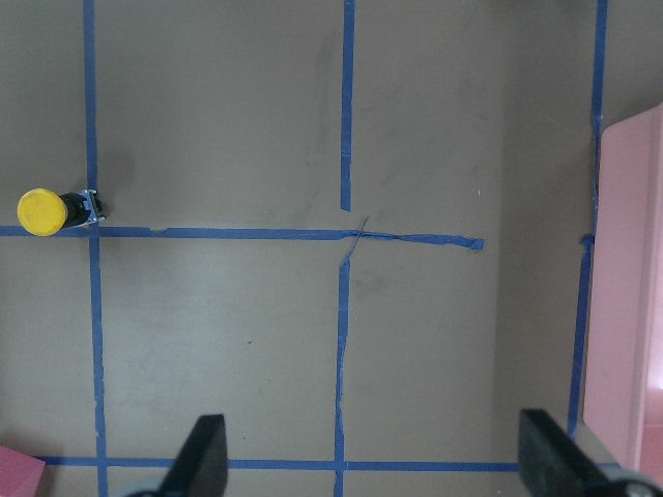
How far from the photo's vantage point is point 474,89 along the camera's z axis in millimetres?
447

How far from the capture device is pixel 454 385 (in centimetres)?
47.9

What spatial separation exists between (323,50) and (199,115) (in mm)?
130

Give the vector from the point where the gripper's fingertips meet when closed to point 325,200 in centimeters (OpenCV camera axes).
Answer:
(-1.9, -10.5, 29.8)

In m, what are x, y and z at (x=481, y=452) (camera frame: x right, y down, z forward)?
(0.150, 0.206, 0.487)

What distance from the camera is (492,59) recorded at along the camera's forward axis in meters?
0.444

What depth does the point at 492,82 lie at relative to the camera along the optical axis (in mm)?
447

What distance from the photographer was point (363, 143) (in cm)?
45.3

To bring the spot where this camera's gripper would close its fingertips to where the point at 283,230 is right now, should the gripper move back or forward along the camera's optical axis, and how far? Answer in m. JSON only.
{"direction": "forward", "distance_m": 0.301}

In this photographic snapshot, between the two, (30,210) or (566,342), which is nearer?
(30,210)

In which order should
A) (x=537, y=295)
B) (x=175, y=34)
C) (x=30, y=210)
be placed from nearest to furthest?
1. (x=30, y=210)
2. (x=175, y=34)
3. (x=537, y=295)

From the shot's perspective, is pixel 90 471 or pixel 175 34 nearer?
pixel 175 34

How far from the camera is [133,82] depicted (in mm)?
445

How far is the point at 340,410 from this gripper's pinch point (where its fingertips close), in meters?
0.337

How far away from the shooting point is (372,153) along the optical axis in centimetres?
45.4

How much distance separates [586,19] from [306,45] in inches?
10.22

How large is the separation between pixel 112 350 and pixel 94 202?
14.6 centimetres

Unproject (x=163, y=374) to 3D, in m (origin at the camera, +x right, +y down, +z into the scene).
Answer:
(-0.168, 0.123, 0.476)

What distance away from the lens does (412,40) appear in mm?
442

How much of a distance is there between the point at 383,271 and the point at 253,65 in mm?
229

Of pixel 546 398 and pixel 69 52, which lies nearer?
pixel 69 52

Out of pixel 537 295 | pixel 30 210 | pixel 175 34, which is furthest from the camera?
pixel 537 295

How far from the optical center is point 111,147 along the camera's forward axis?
45.2 centimetres

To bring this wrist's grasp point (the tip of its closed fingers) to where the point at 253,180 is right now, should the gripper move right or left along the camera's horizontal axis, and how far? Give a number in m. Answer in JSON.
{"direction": "left", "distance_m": 0.087}

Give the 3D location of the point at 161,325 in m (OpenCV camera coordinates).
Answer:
(-0.168, 0.074, 0.471)

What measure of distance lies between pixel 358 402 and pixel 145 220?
27.4 cm

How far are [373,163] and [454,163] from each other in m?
0.076
